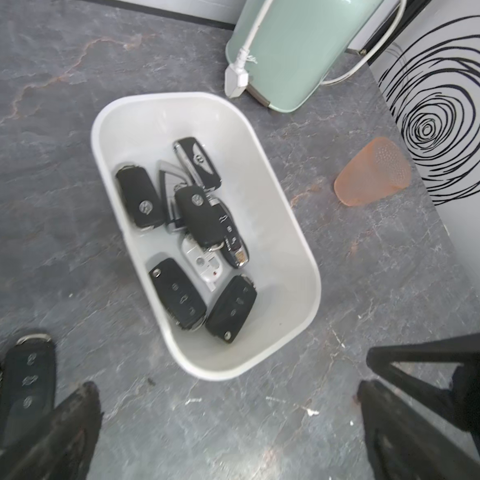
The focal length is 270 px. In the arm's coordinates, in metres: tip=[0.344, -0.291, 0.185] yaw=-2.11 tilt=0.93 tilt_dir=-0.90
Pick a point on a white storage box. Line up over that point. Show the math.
White storage box: at (138, 127)
Going straight down, the gripper lands at: (145, 369)
Offset right in the image ≈ -0.035 m
Offset up in the image ≈ 0.212 m
Image right, in the arm's axes = (cos(yaw), sin(yaw)) = (cos(-2.11), sin(-2.11)) = (-0.513, -0.858)
Image up, in the arm's axes = (-sin(yaw), cos(yaw)) = (0.858, -0.513)
Move = offset right · image right + offset up · image up = -0.035 · (-0.513, -0.858) + 0.212 · (0.858, -0.513) = (0.200, -0.079) m
Goal = tip + move = (0.344, -0.291) + (0.200, -0.079) = (0.544, -0.370) m
Distance to move = √(0.200² + (-0.079)²) = 0.215 m
Lined up already (within 0.02 m)? 0.215 ≥ 0.02, so no
